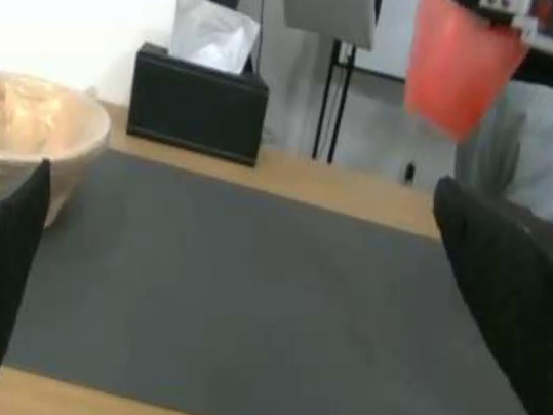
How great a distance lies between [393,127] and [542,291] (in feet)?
9.991

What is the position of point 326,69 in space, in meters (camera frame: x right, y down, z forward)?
(0.284, -0.615, 3.001)

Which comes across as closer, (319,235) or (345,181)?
(319,235)

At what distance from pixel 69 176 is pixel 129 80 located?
0.484m

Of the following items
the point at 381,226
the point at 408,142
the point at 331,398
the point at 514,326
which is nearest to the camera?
the point at 514,326

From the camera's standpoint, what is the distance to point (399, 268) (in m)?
0.567

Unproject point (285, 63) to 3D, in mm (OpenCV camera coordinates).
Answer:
(44, -643, 2973)

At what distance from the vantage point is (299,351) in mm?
377

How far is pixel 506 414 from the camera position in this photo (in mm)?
391

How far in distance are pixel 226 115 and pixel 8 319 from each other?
0.621m

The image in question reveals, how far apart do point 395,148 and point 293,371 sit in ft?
9.320

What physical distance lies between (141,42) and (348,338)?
570mm

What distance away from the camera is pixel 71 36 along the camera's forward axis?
2.606ft

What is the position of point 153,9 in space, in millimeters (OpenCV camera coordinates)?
(-207, -248, 804)

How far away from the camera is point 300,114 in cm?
305.2

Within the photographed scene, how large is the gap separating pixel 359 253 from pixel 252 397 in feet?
0.922

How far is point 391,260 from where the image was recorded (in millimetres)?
577

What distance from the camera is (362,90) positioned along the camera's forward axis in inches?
117.68

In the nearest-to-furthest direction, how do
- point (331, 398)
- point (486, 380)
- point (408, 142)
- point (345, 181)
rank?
point (331, 398) → point (486, 380) → point (345, 181) → point (408, 142)

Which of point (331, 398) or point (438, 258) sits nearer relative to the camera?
point (331, 398)

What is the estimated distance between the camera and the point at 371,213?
71.0 cm

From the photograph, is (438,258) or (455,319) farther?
(438,258)

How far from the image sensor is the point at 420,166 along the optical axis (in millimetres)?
3123
